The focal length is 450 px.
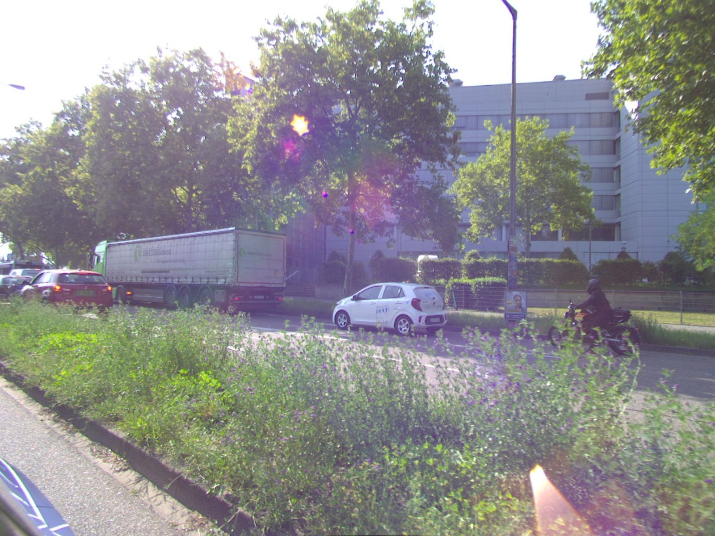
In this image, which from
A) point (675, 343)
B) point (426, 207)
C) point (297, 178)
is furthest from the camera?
point (426, 207)

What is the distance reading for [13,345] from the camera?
25.3ft

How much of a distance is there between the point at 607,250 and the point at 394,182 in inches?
1728

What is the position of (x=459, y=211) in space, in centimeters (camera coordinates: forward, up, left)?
(1743, 215, -405)

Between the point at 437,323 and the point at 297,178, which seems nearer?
the point at 437,323

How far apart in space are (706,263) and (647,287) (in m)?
5.86

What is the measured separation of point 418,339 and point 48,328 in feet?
26.7

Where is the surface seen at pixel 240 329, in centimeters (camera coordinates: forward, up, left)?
(1348, -178, 349)

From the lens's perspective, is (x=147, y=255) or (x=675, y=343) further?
(x=147, y=255)

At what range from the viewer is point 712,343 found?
9.73m

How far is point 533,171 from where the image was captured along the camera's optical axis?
33.6 m

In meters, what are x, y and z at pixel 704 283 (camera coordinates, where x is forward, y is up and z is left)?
(28.09, -0.99, -22.64)

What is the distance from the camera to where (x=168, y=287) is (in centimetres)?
2149

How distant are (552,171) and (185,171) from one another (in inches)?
1001

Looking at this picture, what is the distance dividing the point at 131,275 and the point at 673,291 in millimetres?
32196

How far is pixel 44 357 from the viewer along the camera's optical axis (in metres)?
6.96

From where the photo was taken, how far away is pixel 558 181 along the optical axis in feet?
112

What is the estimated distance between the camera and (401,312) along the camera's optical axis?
12.2 m

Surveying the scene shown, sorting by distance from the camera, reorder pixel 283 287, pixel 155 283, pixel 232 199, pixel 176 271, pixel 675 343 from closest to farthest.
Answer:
pixel 675 343 < pixel 283 287 < pixel 176 271 < pixel 155 283 < pixel 232 199

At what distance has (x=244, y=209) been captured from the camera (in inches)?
1137

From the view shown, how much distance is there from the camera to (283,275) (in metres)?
19.3

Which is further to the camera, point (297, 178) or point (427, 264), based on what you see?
point (427, 264)

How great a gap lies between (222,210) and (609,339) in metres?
26.6
